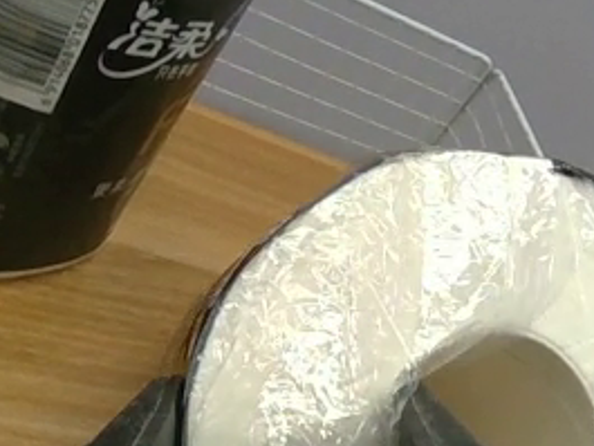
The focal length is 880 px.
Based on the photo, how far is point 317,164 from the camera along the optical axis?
1.237 feet

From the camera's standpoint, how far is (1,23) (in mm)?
188

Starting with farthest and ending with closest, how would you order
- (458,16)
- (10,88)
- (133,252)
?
(458,16) → (133,252) → (10,88)

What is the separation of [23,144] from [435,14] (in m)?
0.260

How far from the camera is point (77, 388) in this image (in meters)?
0.233

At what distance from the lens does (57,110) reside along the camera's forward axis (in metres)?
0.204

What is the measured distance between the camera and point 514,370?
0.470 ft

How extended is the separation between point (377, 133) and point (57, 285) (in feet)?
0.588

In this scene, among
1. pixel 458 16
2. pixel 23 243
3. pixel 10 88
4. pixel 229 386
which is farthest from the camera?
pixel 458 16

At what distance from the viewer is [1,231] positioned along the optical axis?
0.745 ft

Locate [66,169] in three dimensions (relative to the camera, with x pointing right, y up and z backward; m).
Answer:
(-0.057, 0.013, -0.219)

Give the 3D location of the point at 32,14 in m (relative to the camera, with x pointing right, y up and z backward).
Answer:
(-0.055, 0.043, -0.187)

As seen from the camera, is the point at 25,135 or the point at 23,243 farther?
the point at 23,243

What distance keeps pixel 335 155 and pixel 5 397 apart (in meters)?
0.209

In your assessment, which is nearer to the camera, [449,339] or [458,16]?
[449,339]

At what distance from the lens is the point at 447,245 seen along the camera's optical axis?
0.138 m

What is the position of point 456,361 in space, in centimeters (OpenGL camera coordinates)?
(2.6, -2.3, -14.2)

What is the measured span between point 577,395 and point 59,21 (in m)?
0.128

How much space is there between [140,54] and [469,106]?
210mm

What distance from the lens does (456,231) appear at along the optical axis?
138 millimetres

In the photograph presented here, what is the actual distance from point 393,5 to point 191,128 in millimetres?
126

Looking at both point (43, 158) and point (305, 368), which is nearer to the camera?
point (305, 368)

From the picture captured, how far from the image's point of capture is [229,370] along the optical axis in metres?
0.129
